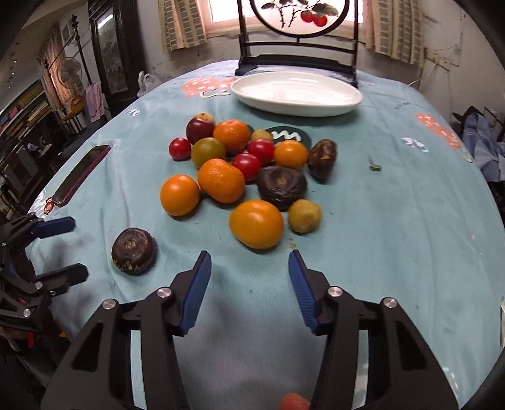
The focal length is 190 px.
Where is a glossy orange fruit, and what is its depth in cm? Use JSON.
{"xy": [223, 181], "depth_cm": 16.2}
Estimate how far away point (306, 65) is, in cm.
45.4
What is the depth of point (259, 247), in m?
0.14
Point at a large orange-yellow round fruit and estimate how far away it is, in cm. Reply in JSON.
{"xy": [256, 222], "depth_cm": 13.6}
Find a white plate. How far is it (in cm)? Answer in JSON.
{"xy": [290, 93], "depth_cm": 35.2}
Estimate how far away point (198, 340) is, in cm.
10.4
